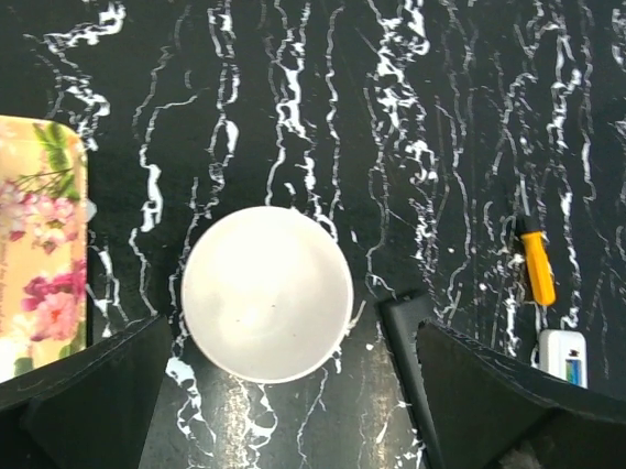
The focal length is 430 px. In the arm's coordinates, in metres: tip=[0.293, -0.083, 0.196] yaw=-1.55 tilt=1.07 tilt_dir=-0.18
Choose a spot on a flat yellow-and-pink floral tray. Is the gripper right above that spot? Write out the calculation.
Flat yellow-and-pink floral tray: at (25, 264)
Going straight down, the gripper lands at: (220, 331)
Error right in the image ≈ -0.125 m
Error up in the image ≈ 0.043 m
Image right, in the arm's axes = (cos(yaw), sin(yaw)) = (cos(-1.55), sin(-1.55)) = (0.021, -1.000)
Image up, in the arm's axes = (-sin(yaw), cos(yaw)) = (1.000, 0.021)
Move = error right * image right + error up * image up = -0.125 * (0.021, -1.000) + 0.043 * (1.000, 0.021) = (0.040, 0.126) m
Goal = tip + move = (0.293, -0.083) + (0.040, 0.126) = (0.333, 0.043) m
Length of the move = sqrt(0.040^2 + 0.126^2) = 0.132 m
Lined up (within 0.02 m)? 0.132 >= 0.02, so no
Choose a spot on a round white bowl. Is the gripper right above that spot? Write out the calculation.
Round white bowl: at (267, 294)
Going straight down, the gripper lands at: (220, 331)
Error right in the image ≈ 0.041 m
Error up in the image ≈ 0.029 m
Image right, in the arm's axes = (cos(yaw), sin(yaw)) = (cos(-1.55), sin(-1.55)) = (0.021, -1.000)
Image up, in the arm's axes = (-sin(yaw), cos(yaw)) = (1.000, 0.021)
Move = error right * image right + error up * image up = 0.041 * (0.021, -1.000) + 0.029 * (1.000, 0.021) = (0.030, -0.040) m
Goal = tip + move = (0.293, -0.083) + (0.030, -0.040) = (0.323, -0.123) m
Length of the move = sqrt(0.030^2 + (-0.040)^2) = 0.050 m
Lined up (within 0.02 m)? 0.050 >= 0.02, so no
